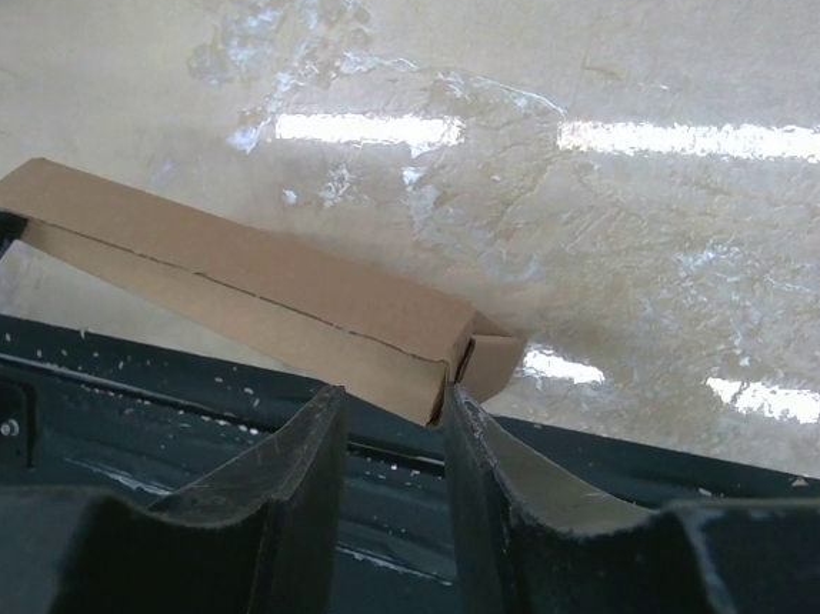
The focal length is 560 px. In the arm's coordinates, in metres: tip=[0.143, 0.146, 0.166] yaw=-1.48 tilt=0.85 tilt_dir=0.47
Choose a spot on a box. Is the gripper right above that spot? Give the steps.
Box: pixel (377, 334)
Where the gripper would land: (427, 379)
Offset right in the image ≈ -0.015 m
Offset up in the image ≈ 0.014 m
Image right, in the arm's axes = (cos(yaw), sin(yaw)) = (cos(-1.48), sin(-1.48)) = (0.091, -0.996)
Image up, in the arm's axes = (-sin(yaw), cos(yaw)) = (0.996, 0.091)
Move = offset right * image right + offset up * image up = -0.015 * (0.091, -0.996) + 0.014 * (0.996, 0.091) = (0.013, 0.016) m
Goal = tip + move = (0.143, 0.146) + (0.013, 0.016) = (0.156, 0.162) m
Distance to move = sqrt(0.013^2 + 0.016^2) = 0.021 m
Lined up (within 0.02 m)? 0.021 >= 0.02, so no
